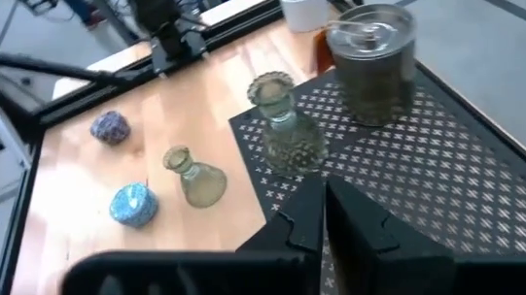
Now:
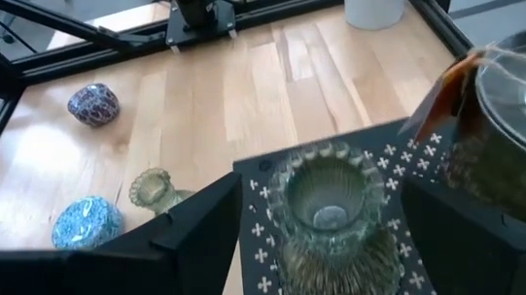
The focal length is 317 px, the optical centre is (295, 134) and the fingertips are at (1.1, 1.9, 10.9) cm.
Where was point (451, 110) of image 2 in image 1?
[331, 61]
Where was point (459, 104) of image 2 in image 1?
[331, 55]
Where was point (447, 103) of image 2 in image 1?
[323, 52]
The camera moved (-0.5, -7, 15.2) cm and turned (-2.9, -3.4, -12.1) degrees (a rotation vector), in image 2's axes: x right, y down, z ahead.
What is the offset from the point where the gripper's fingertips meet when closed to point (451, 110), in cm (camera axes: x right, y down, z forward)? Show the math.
In image 1: (331, 61)
Lens distortion: small
Corrected for the turn = (331, 61) rotated by (2.9, 3.4, 12.1) degrees = (367, 55)
Disparity in x = 367 - 451 = -84 px
Pixels from centre = 367 - 295 = 72 px
Depth = (focal length × move right - pixels from centre × move ahead) / disparity = (317 × (-0.5) - 72 × 15.2) / (-84) = (-158.5 - 1094.4) / (-84) = -1252.9 / (-84) = 14.9 cm
Right of the camera = (x - centre x) × depth / focal length = (451 - 295) × 14.9 / 317 = 7.3 cm
Down from the camera = (y - centre y) × depth / focal length = (110 - 134) × 14.9 / 317 = -1.1 cm
Offset = (right, down, depth) - fingertips = (7.3, -1.1, 14.9) - (1.1, 1.9, 10.9) = (6.2, -3.0, 4.0) cm
Between the fingers? no
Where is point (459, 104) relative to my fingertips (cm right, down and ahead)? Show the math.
In image 1: (331, 55)
Lens distortion: small
Corrected for the turn = (331, 55) rotated by (2.9, 3.4, 12.1) degrees = (369, 49)
Disparity in x = 369 - 459 = -90 px
Pixels from centre = 369 - 295 = 74 px
Depth = (focal length × move right - pixels from centre × move ahead) / disparity = (317 × (-0.5) - 74 × 15.2) / (-90) = (-158.5 - 1124.8) / (-90) = -1283.3 / (-90) = 14.3 cm
Right of the camera = (x - centre x) × depth / focal length = (459 - 295) × 14.3 / 317 = 7.4 cm
Down from the camera = (y - centre y) × depth / focal length = (104 - 134) × 14.3 / 317 = -1.4 cm
Offset = (right, down, depth) - fingertips = (7.4, -1.4, 14.3) - (1.1, 1.9, 10.9) = (6.3, -3.3, 3.4) cm
Between the fingers? no
